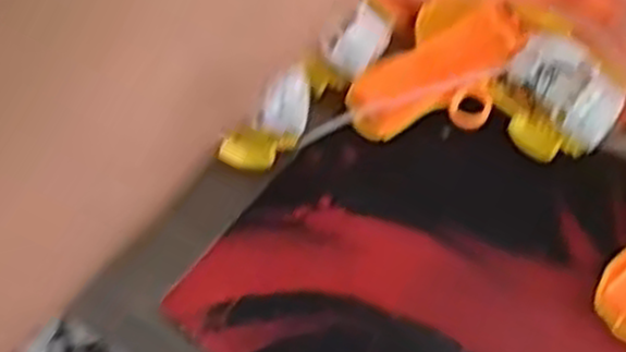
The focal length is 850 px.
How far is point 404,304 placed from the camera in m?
0.49

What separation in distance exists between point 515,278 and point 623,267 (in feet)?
0.21

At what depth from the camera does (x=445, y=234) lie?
498mm

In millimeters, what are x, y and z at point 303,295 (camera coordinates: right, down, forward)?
(-5, 68, 483)

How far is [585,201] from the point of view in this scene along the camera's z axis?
1.586ft

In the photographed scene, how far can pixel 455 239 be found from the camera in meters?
0.50

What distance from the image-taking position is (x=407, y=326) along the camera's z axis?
46.7 centimetres

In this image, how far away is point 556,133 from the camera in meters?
0.48

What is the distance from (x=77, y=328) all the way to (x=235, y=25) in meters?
0.53

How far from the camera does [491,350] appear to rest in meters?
0.47

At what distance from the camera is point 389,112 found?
504mm

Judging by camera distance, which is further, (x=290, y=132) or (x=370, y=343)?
(x=290, y=132)

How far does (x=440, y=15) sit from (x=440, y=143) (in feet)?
0.27

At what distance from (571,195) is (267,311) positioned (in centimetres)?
18.9

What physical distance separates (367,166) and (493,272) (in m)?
0.10

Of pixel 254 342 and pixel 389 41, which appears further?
pixel 389 41

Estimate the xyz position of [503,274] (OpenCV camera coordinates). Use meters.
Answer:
(0.111, 0.057, 0.485)

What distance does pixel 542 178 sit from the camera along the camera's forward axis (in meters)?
0.49

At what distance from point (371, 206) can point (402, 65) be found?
8.7 cm

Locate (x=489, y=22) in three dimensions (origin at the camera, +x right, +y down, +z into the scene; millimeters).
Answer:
(107, -93, 506)
